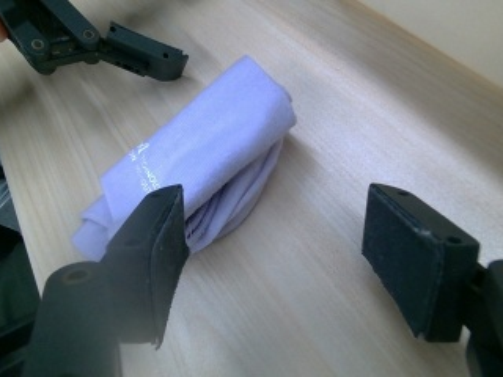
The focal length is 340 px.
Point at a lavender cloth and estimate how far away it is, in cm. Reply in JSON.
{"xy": [211, 153], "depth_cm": 12.8}
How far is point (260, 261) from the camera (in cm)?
14.0
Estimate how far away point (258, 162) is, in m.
0.138
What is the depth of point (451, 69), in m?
0.132
